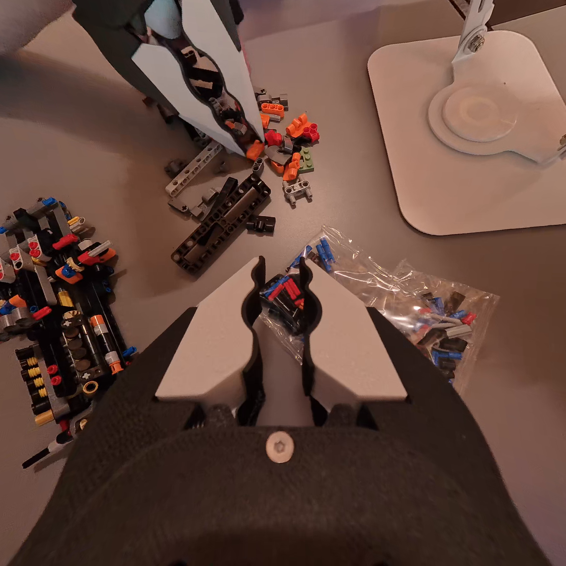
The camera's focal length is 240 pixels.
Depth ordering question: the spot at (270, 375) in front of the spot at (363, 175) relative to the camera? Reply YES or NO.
YES
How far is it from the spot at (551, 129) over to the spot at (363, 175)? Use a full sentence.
The straight-line distance between the spot at (551, 129) and the spot at (363, 175) is 17.1 centimetres.
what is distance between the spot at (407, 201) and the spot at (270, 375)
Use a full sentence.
The distance from the spot at (407, 201) to the spot at (270, 375) is 18.7 centimetres.
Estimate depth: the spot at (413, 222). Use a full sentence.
The spot at (413, 222) appears at a camera distance of 20.2 centimetres.
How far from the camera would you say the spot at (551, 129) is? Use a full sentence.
The camera sees the spot at (551, 129) at a depth of 21.5 centimetres.
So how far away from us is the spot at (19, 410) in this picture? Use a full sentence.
The photo places the spot at (19, 410) at a depth of 18.4 centimetres.
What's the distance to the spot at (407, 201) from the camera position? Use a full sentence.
Measured from the camera, the spot at (407, 201) is 20.8 centimetres away.
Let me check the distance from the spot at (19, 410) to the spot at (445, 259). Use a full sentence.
The distance from the spot at (19, 410) to the spot at (445, 259) is 35.8 centimetres.
